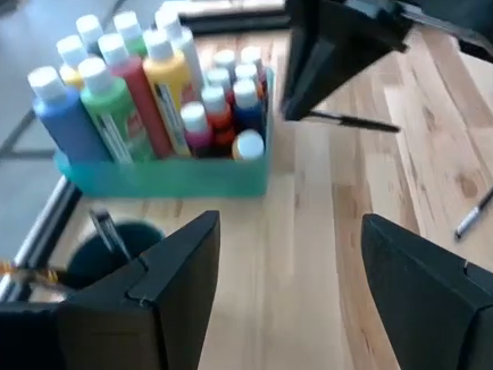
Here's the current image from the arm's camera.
Based on this photo, does the translucent green tray @ (170, 178) appear left of the end effector? Return a boolean.
true
Should the robot shift its gripper right or left to close the space between the gripper and the blue bottle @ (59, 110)?
left
Does the blue bottle need to move down or up in the image so that it reaches the translucent green tray @ (170, 178)?
down
